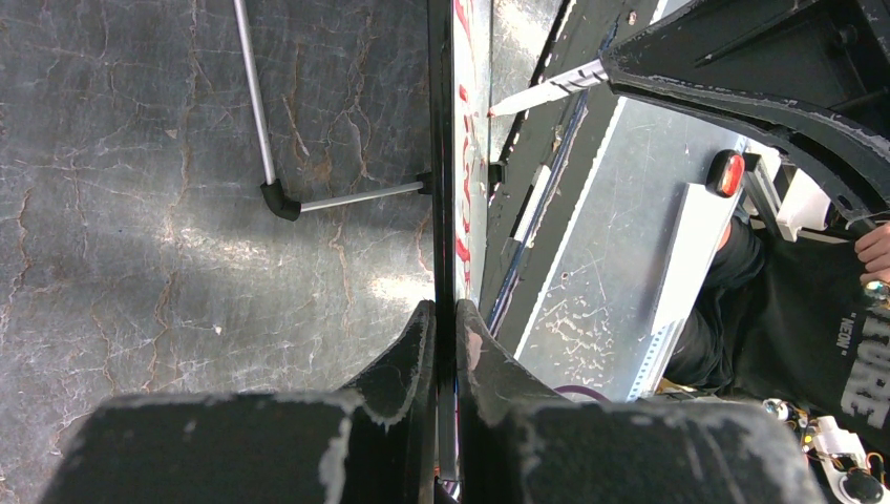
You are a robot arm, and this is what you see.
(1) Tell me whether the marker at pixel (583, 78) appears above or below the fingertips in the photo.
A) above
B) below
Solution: A
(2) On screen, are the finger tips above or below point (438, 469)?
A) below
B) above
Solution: B
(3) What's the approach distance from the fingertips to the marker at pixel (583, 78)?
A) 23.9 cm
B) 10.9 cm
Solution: B
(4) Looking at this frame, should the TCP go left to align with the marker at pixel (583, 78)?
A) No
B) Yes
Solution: A
